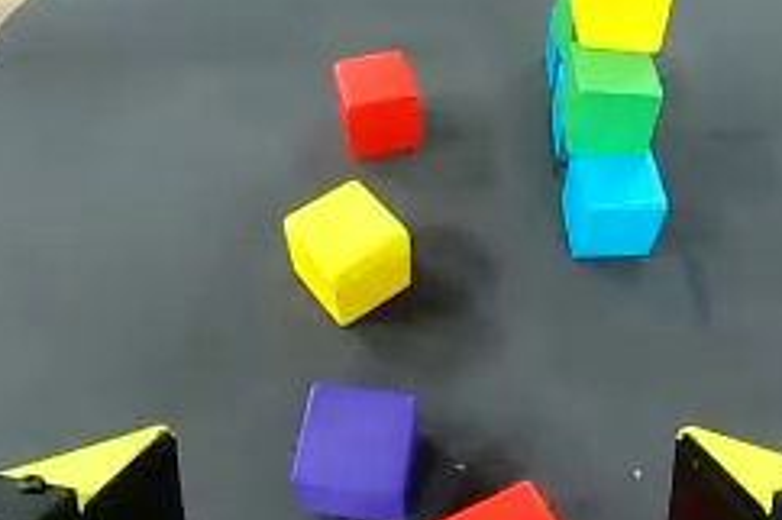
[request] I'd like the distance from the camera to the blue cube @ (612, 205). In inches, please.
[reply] That's 9.1 inches.
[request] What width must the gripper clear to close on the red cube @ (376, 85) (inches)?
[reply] Somewhere near 1.3 inches.
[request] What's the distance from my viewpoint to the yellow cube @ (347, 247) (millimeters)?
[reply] The camera is 214 millimeters from the yellow cube @ (347, 247).
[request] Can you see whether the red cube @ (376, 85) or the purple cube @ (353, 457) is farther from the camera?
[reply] The red cube sits farther back.
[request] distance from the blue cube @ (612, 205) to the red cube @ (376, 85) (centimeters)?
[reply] Around 10.5 centimeters, point to point.
